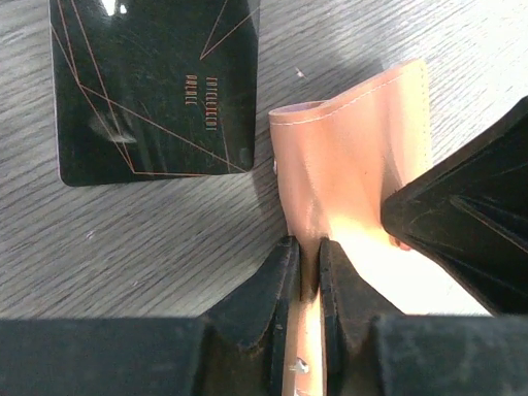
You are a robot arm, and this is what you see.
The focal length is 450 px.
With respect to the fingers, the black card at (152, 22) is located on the left.
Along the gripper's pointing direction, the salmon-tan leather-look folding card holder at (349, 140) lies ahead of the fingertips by 2.0 cm.
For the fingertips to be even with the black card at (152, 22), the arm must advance 2.1 cm.
